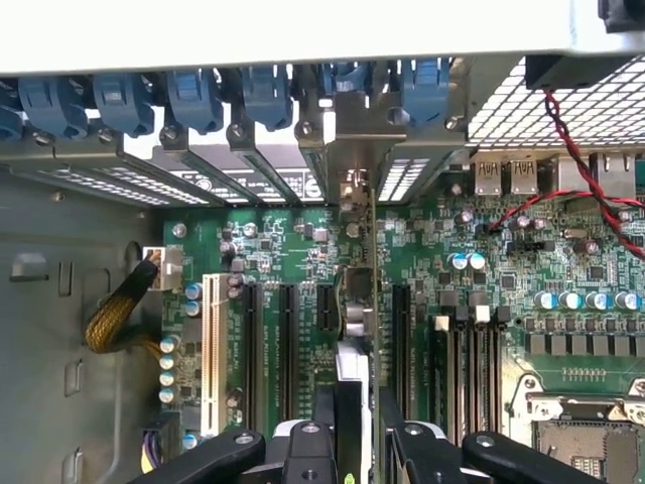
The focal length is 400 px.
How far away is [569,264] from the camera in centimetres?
21.1

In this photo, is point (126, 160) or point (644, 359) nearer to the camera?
point (126, 160)

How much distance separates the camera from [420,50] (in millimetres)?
71

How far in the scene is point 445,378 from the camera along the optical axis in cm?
20.3

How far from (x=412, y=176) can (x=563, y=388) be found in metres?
0.148

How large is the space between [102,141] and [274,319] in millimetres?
133

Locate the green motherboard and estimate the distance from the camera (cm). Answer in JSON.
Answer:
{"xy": [292, 252], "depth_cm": 22.4}

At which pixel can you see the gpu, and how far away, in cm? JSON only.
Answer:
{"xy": [362, 314], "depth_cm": 16.2}

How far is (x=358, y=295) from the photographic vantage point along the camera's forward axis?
0.164 m

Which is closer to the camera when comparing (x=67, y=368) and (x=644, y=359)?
(x=67, y=368)

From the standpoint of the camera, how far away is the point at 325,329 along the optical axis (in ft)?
0.708

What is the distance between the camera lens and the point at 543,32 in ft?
0.225

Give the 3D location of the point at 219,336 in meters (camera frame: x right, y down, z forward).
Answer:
(-0.056, 0.048, 0.215)

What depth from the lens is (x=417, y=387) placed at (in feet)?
0.703

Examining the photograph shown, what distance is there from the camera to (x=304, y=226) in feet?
0.734

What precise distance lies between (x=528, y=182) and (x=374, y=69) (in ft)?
0.427

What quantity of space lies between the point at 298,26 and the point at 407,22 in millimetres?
20

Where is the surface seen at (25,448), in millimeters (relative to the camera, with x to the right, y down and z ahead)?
(-109, 74, 144)

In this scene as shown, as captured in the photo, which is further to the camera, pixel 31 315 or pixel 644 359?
pixel 644 359
